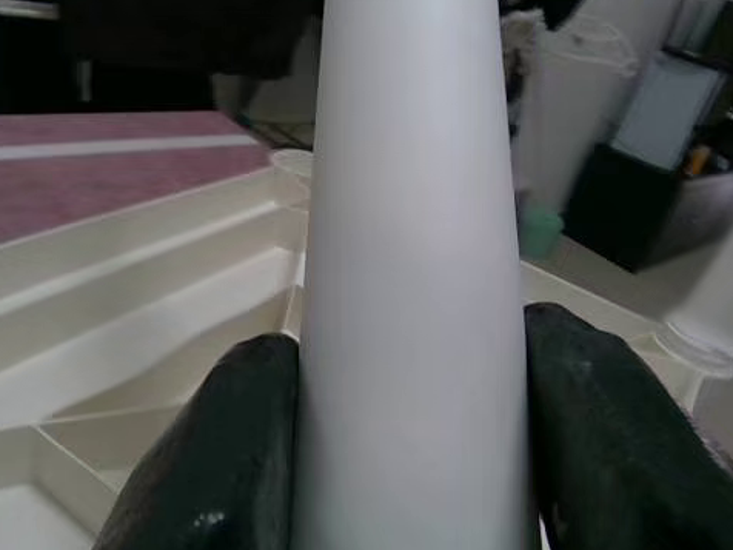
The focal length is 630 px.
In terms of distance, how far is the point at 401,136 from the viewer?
3.42 inches

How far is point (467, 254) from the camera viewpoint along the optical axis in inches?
3.29

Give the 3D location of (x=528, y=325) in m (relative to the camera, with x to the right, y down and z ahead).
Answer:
(0.022, 0.007, 0.086)

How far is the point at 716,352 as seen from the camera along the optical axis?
1.214 feet

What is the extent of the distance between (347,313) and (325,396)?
0.011m

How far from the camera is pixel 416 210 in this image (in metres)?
0.084

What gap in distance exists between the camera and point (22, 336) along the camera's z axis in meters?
0.283

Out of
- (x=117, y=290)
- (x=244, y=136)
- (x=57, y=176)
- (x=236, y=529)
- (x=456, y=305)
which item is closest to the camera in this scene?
(x=236, y=529)

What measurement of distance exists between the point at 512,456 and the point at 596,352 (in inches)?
0.65

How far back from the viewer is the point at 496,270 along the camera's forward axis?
85mm

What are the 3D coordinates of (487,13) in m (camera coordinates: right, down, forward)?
(0.019, -0.041, 0.098)

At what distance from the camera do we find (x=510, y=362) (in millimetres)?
80

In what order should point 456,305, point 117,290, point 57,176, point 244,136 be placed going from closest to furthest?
point 456,305 → point 117,290 → point 57,176 → point 244,136

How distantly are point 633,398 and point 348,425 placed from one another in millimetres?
33

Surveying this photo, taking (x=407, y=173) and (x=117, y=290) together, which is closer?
(x=407, y=173)

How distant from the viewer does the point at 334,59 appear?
9.5cm

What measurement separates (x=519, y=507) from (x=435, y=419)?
0.015 metres

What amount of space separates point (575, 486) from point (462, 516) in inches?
0.53

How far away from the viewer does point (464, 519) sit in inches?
2.83

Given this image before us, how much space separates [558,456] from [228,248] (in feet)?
1.151

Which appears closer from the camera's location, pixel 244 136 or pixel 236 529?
pixel 236 529

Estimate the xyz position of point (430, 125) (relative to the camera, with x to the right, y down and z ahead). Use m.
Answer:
(0.009, -0.021, 0.087)
